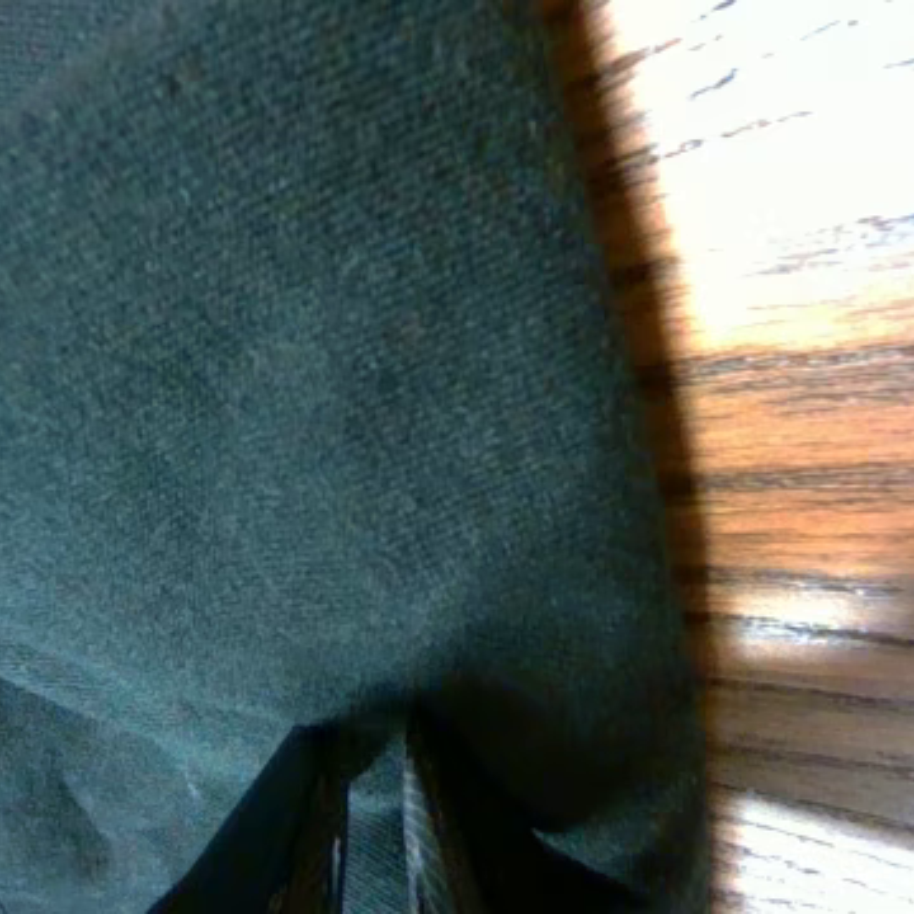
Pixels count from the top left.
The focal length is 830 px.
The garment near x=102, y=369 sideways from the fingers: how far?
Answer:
Seen from the wrist camera, the garment near x=102, y=369 is offset from the fingertips by 25 millimetres left.
